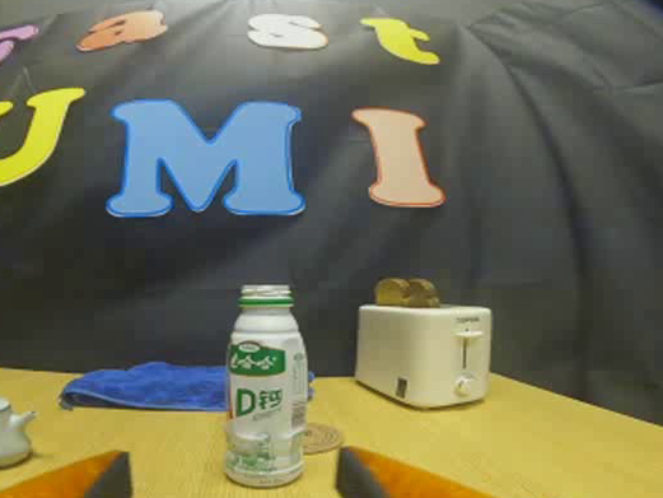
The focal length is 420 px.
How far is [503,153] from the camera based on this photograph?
965mm

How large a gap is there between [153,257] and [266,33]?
0.653 meters

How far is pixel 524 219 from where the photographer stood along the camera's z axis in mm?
947

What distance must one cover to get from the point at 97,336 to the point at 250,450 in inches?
22.41

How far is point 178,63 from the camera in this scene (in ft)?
2.669

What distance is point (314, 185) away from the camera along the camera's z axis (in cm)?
82.5

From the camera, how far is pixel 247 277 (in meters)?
0.769

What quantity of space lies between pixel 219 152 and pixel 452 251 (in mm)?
519

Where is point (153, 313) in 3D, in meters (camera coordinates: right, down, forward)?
(-0.329, 0.131, 0.720)

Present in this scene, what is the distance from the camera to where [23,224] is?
0.688m

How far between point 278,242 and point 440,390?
0.430 metres

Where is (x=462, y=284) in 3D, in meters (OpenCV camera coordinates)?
(0.283, 0.070, 0.871)

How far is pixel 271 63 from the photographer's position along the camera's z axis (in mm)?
859

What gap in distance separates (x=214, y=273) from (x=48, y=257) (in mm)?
338

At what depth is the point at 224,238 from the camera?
0.770 m

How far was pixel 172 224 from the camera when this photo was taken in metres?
0.753

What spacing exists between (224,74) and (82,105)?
12.36 inches

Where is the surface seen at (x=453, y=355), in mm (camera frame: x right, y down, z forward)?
(169, 148, 530)
